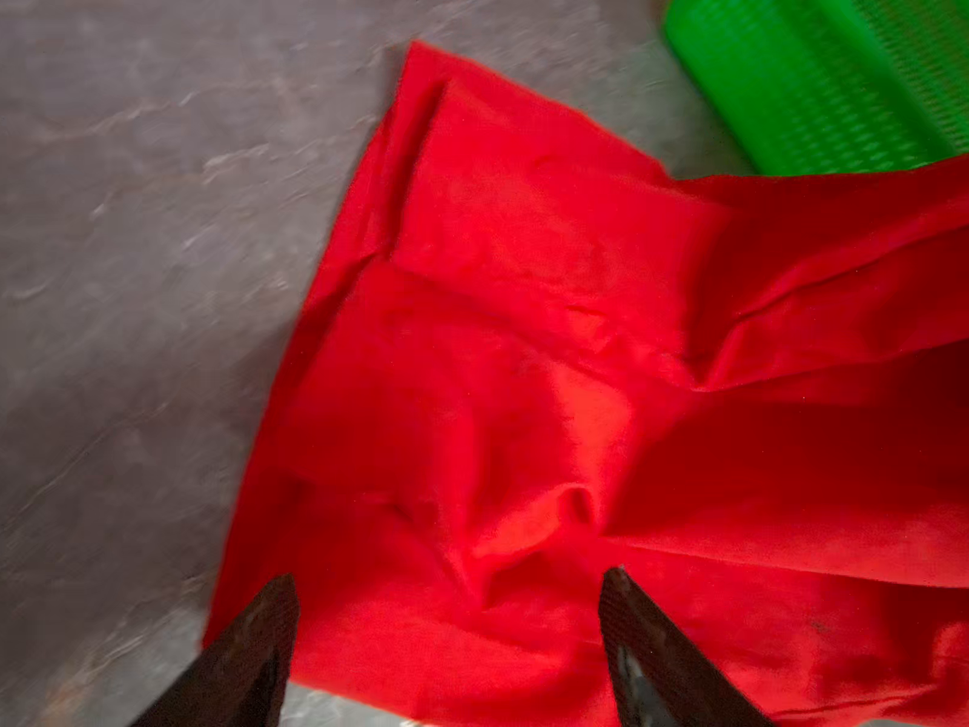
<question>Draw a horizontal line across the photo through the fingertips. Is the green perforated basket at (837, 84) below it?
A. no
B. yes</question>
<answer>A.</answer>
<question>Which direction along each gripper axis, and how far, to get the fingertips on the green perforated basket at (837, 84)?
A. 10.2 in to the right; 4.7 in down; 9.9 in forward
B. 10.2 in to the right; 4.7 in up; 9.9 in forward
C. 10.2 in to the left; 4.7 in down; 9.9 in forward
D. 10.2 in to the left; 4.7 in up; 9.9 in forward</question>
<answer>B.</answer>
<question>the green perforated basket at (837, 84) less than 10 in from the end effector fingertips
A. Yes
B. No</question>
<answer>B.</answer>
